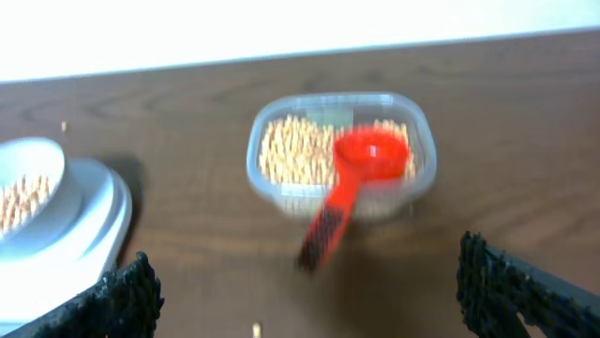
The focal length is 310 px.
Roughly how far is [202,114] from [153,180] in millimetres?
121

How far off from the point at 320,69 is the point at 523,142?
28.3cm

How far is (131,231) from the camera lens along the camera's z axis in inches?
12.24

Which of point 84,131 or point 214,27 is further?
point 214,27

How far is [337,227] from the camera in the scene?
0.662 ft

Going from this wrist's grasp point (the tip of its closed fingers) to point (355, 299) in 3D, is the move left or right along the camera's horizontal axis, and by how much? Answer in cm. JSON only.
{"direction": "right", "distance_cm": 4.8}

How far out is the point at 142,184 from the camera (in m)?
0.35

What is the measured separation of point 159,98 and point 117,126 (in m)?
0.07

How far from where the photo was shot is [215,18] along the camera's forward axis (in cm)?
45.8

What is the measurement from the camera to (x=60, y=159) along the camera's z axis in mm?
269

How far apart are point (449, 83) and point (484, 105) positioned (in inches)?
2.30

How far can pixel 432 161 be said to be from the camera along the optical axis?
240 millimetres

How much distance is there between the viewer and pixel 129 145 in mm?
398

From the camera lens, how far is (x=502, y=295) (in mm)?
70

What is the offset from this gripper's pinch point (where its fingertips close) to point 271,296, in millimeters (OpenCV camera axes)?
(-22, 74, 162)

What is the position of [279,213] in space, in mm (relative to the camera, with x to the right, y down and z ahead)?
(-17, 47, 309)

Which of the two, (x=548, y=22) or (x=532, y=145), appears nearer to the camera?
(x=532, y=145)

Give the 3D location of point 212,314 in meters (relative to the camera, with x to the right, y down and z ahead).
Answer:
(-0.071, 0.122, 0.252)

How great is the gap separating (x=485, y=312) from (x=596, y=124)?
410 mm

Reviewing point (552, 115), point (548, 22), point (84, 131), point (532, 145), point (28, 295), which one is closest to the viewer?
point (28, 295)

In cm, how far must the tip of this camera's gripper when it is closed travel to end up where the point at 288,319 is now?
17.3

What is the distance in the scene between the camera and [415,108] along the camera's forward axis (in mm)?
284

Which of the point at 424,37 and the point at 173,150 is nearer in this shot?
the point at 173,150

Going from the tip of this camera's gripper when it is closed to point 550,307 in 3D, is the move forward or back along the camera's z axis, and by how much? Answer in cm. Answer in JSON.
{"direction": "back", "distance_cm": 3.4}

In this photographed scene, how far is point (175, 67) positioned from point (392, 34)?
36.0cm

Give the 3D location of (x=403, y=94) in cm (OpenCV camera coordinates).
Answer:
(14.5, -9.9, 41.3)

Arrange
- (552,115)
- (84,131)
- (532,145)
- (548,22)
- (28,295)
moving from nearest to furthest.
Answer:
(28,295) < (532,145) < (552,115) < (84,131) < (548,22)
